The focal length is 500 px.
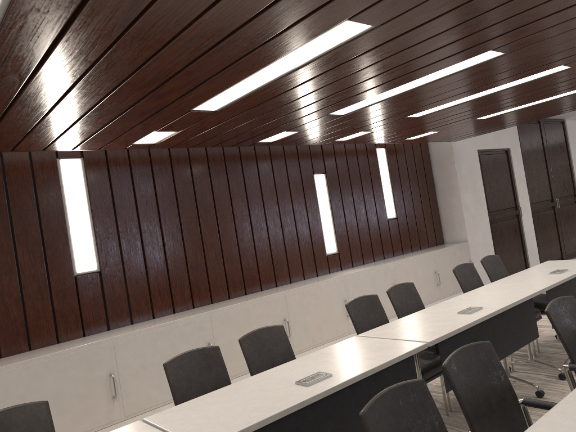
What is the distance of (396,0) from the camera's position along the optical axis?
7.03 ft

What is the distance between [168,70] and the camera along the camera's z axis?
8.34 feet

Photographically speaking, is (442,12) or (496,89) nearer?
(442,12)

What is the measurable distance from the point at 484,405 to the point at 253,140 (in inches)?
134

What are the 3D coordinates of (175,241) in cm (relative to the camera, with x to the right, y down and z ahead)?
(-115, 25, 508)

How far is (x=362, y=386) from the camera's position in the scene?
256 centimetres

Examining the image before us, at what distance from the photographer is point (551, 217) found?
9.85 m

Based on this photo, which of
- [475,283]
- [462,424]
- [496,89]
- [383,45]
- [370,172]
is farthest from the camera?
[370,172]

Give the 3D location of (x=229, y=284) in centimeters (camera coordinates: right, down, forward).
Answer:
(-63, 75, 543)

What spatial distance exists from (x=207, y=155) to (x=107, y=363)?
2383mm

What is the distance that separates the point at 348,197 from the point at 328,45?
4.28 metres

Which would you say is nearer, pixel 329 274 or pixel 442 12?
pixel 442 12

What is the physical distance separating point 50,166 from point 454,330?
3582mm

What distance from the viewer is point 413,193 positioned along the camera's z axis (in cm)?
771

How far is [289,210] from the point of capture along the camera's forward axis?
609cm

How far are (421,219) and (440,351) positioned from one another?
4.95 m

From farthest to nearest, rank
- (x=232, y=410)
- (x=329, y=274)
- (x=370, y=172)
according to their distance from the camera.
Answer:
(x=370, y=172) → (x=329, y=274) → (x=232, y=410)

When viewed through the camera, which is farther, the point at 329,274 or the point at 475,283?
the point at 329,274

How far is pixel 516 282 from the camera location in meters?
4.34

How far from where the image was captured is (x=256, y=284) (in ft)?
18.6

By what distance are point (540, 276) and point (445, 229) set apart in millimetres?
3645

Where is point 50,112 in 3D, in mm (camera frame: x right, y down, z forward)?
(-1401, -611, 2947)

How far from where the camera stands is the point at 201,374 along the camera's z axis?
297 cm
